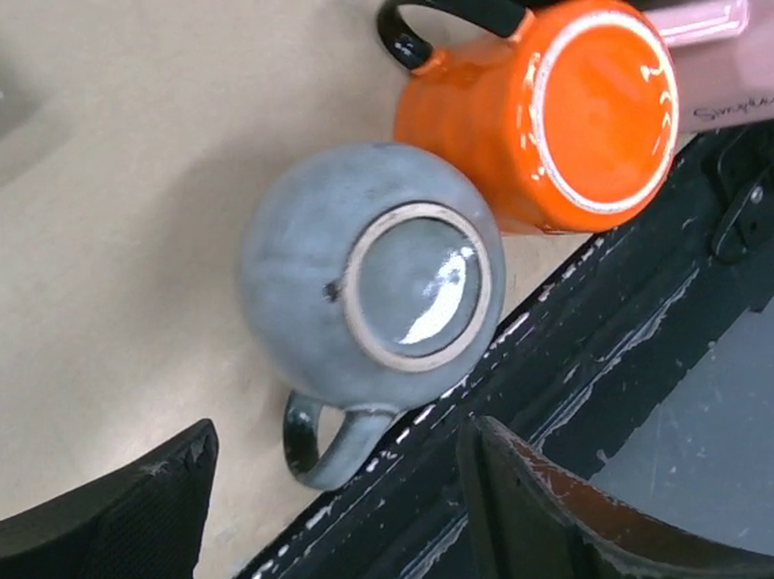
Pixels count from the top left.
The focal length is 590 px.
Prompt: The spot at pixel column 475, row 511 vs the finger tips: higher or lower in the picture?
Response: Lower

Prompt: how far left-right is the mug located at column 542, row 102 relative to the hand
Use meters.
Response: 0.062 m right

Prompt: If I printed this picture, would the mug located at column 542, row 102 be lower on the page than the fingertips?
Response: No

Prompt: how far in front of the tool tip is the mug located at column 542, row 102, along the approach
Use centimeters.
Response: Roughly 10.6 cm

